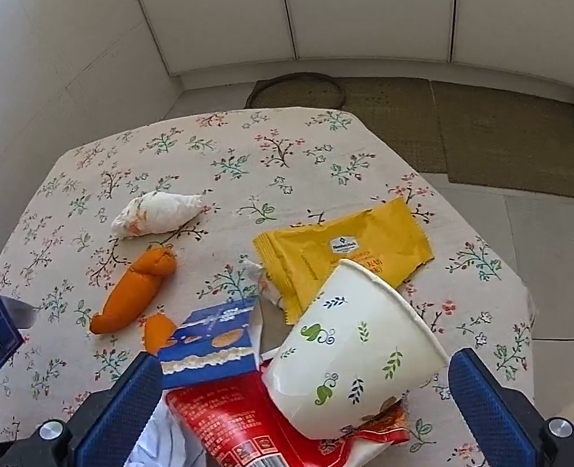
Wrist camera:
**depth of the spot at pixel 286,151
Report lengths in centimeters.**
The camera is separated from the spot at pixel 286,151 by 35.0 cm.

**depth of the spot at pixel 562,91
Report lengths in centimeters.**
The camera is separated from the spot at pixel 562,91 by 70.3 cm.

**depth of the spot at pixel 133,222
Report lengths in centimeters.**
The camera is separated from the spot at pixel 133,222 by 30.2 cm.

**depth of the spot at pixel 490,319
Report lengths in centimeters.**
The camera is separated from the spot at pixel 490,319 by 22.1 cm.

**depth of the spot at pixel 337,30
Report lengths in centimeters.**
The camera is separated from the spot at pixel 337,30 by 76.6 cm.

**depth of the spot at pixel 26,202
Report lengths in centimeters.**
The camera is separated from the spot at pixel 26,202 by 54.7 cm.

